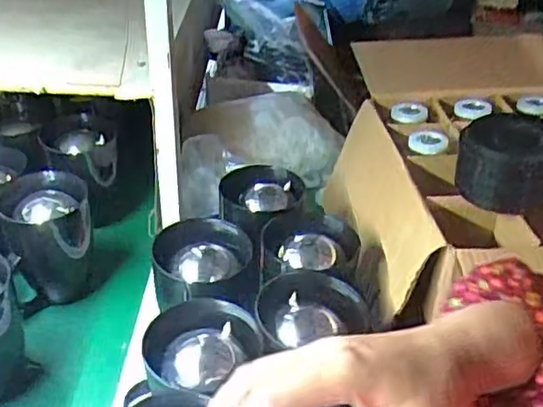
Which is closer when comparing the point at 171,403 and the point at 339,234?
the point at 171,403

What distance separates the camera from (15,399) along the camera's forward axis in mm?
802

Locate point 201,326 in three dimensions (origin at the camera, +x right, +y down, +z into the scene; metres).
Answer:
(-0.078, 0.137, 0.673)

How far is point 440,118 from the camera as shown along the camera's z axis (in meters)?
1.000

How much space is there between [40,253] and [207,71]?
69.0 cm

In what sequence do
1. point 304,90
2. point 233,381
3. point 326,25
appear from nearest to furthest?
point 233,381
point 304,90
point 326,25

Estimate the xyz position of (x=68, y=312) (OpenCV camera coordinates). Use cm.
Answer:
(-31.6, 17.0, 93.2)

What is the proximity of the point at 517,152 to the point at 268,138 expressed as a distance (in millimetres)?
507

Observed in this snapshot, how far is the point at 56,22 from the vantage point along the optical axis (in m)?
1.225

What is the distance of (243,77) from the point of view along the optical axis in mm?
1444

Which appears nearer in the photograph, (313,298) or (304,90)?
(313,298)

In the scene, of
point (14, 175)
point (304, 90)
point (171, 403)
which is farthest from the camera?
point (304, 90)

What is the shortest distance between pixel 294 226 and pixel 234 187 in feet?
0.375

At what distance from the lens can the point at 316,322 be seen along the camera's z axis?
2.323 ft

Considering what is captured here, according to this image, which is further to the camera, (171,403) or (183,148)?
(183,148)

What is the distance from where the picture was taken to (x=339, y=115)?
1.455 m

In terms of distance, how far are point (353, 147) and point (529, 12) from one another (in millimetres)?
884

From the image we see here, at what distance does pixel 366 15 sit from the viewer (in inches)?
71.88

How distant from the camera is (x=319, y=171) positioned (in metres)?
1.220

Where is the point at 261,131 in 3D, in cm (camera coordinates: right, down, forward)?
(-2.0, -13.7, 115.3)

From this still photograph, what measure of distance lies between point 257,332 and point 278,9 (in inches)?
43.10

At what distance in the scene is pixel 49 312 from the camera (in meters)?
0.913

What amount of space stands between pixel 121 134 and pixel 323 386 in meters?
0.889
